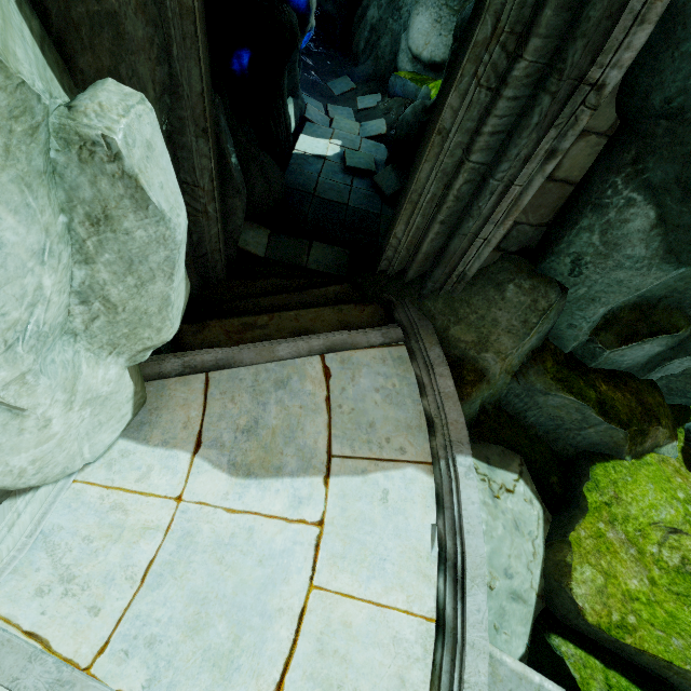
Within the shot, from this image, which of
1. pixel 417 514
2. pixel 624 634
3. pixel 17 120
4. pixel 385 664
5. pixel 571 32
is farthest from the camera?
pixel 624 634

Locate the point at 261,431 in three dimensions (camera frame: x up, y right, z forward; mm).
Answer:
(-972, -947, 3912)

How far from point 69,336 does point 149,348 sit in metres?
0.59

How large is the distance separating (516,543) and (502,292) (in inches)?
128

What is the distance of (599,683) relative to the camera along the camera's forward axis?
3.94 meters

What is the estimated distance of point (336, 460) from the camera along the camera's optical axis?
3.92 m

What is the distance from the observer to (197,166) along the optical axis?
3.81 meters

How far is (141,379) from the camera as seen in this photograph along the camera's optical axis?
3.64m

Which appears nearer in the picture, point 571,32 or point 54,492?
point 571,32

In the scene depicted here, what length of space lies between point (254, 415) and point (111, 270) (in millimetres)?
2302

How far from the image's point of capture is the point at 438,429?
4.32 m

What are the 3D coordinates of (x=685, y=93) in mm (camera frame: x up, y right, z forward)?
(1834, 2470, 2514)

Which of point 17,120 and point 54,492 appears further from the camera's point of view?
point 54,492

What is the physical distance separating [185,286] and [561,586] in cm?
560

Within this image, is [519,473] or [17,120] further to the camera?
[519,473]

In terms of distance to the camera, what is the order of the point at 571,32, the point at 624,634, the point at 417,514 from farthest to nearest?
the point at 624,634 → the point at 417,514 → the point at 571,32

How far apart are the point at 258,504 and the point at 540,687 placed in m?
3.04

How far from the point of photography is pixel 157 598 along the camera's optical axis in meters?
2.97

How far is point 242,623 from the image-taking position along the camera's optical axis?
3.01 meters

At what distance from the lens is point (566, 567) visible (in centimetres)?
442

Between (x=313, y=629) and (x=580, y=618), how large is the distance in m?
3.46

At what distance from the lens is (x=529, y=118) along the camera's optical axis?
119 inches

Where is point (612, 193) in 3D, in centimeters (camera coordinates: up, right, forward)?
(141, 249, 322)
